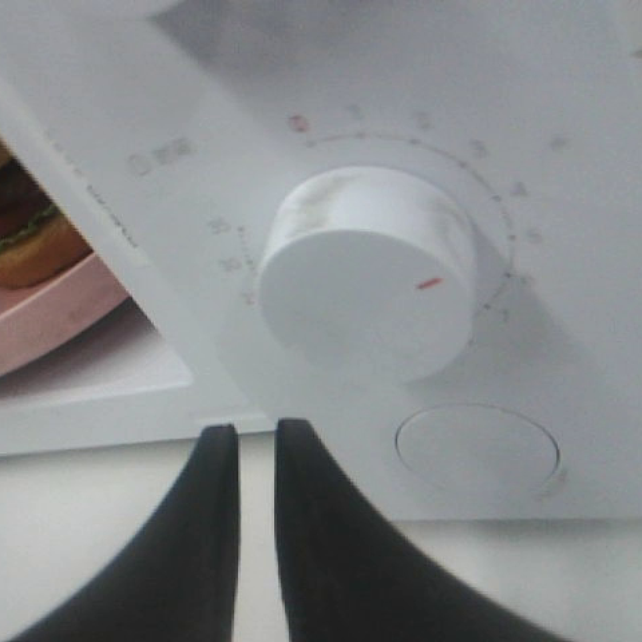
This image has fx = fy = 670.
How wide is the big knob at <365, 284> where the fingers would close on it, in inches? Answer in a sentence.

The span of the big knob at <365, 284> from edge to edge is 1.3 in.

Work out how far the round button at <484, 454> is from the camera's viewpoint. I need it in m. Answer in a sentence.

The distance from the camera to the round button at <484, 454> is 0.154 m.

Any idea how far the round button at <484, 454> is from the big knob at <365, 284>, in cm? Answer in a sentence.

In the real scene, the round button at <484, 454> and the big knob at <365, 284> are separated by 7.0 cm, point to point.

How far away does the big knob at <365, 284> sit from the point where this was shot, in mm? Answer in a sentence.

Measured from the camera, the big knob at <365, 284> is 108 mm away.

